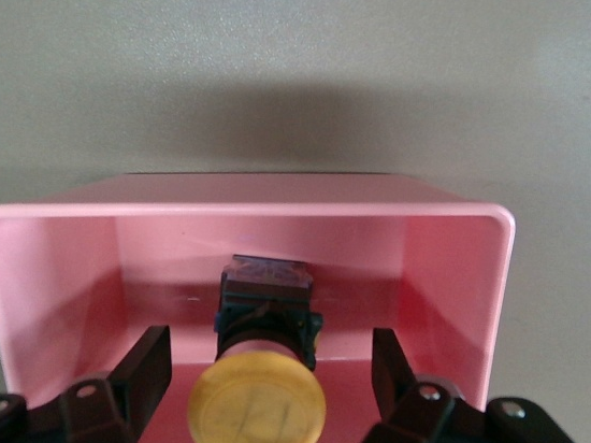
Looking at this frame, how far are the fingertips from the yellow button at column 257, row 403? (in inches) No need to be exact. Answer: Distance is 2 inches.
